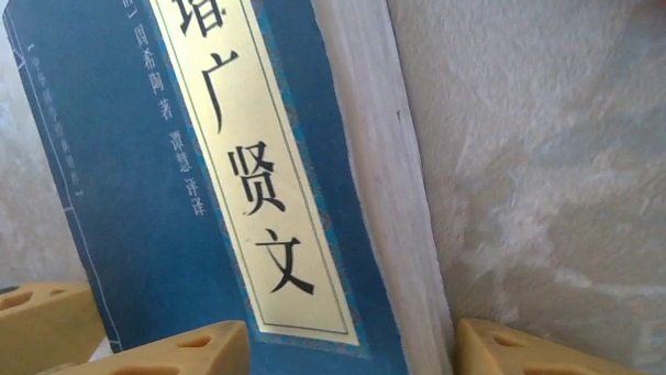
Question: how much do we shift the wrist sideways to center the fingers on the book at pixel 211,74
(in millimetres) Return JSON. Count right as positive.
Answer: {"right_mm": -28}

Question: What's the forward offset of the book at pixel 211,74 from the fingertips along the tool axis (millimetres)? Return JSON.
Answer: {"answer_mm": 18}

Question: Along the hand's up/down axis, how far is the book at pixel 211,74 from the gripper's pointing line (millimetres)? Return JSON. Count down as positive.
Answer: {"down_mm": -53}

